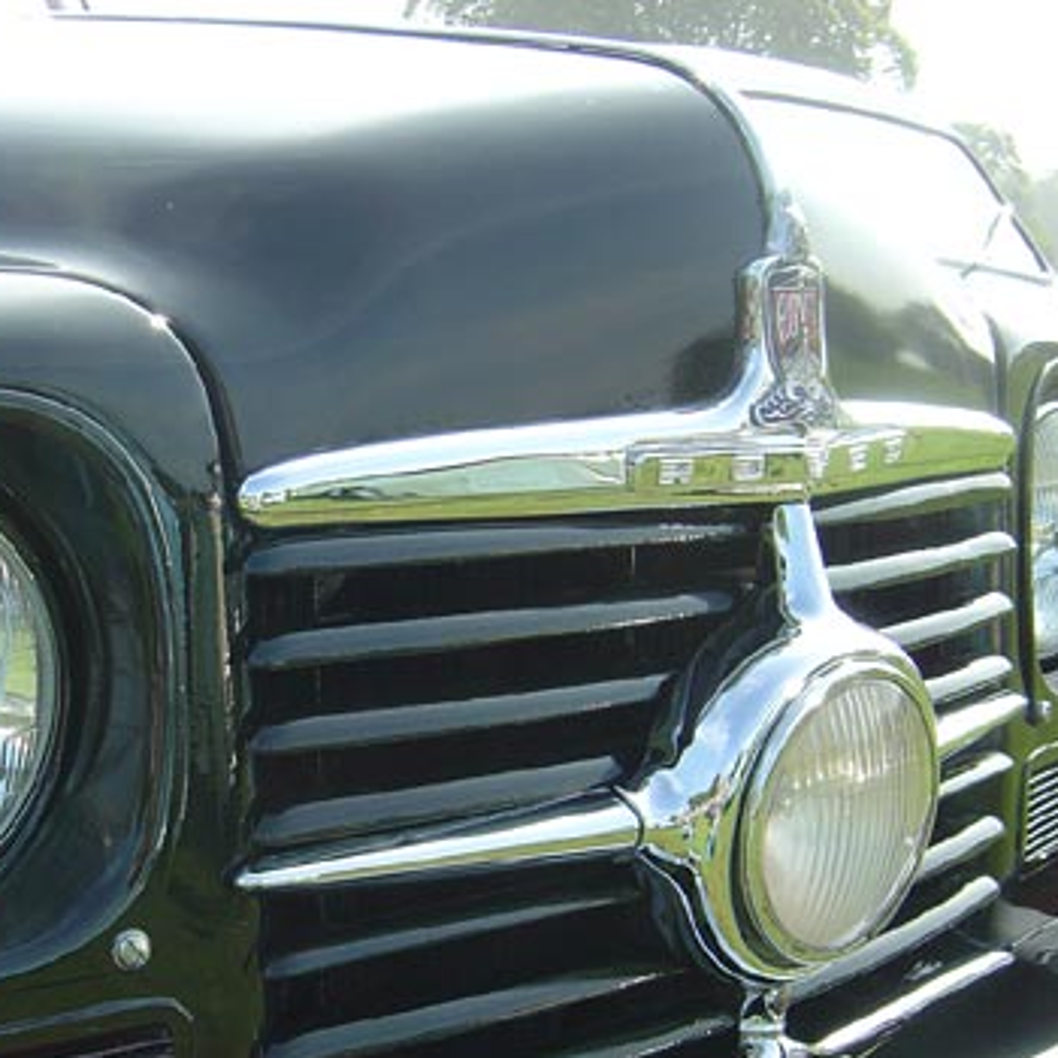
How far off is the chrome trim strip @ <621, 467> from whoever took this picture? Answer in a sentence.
The distance from the camera to the chrome trim strip @ <621, 467> comes out to 1.39 m.
